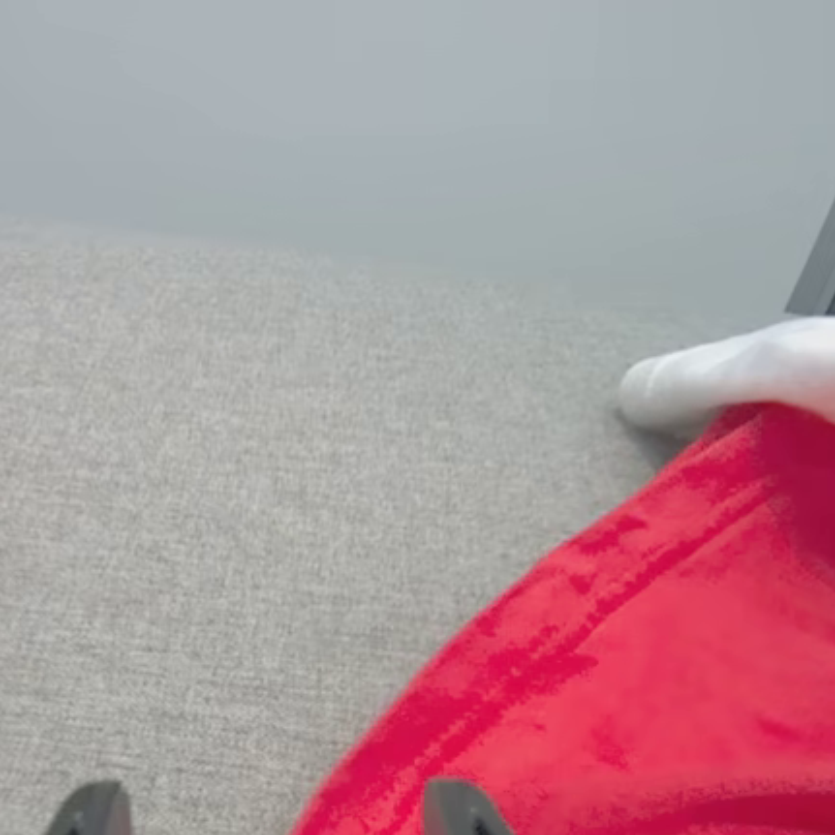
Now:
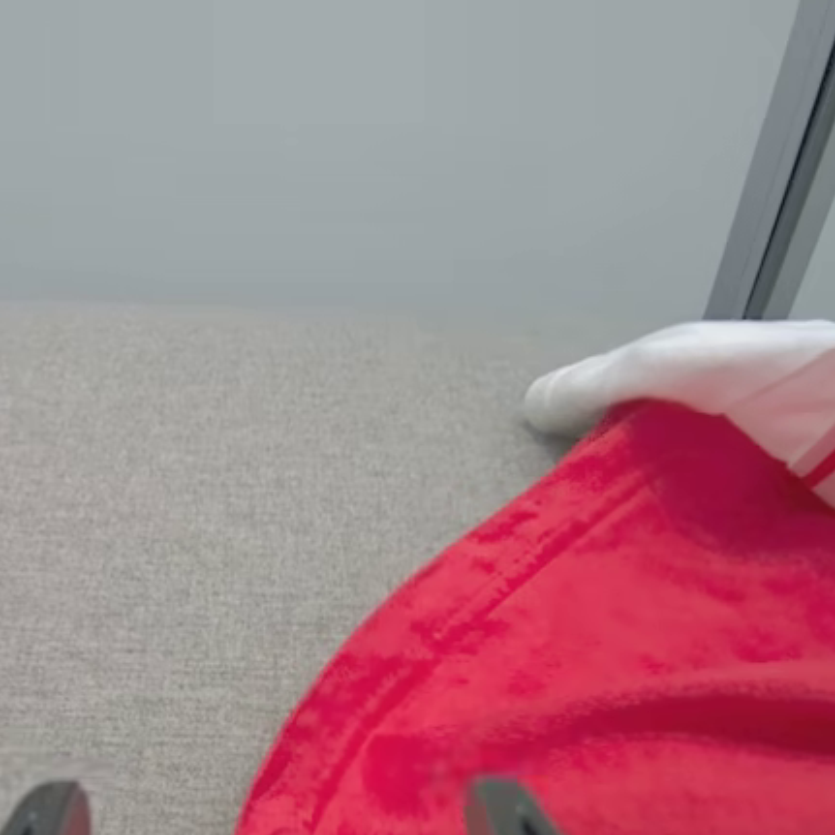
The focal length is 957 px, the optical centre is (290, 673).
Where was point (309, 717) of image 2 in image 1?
[355, 773]
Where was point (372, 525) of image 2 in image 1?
[439, 521]
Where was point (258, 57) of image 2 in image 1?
out of view
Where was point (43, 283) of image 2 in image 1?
[84, 204]
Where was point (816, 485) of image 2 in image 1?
out of view
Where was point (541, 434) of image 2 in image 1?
[635, 429]
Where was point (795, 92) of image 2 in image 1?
out of view
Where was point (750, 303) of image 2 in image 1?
out of view
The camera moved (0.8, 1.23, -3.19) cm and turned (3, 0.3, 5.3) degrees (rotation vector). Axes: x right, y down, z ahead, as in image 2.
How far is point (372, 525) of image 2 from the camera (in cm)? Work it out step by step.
In image 1: (439, 521)
Lens distortion: small
Without the rotation = (439, 521) rotated by (-3, -0.3, -5.3) degrees = (421, 559)
Parallax in x = 421 − 372 = 49 px
Pixels from centre = 421 − 290 = 131 px
Depth = (focal length × move right − pixels from centre × move ahead) / parallax = (957 × 0.8 − 131 × (-3.19)) / 49 = (765.6 − (-417.89)) / 49 = 1183.49 / 49 = 24.2 cm
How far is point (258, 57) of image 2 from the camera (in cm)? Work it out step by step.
In image 1: out of view, so can't triangulate
Estimated depth ≈ 55.5 cm
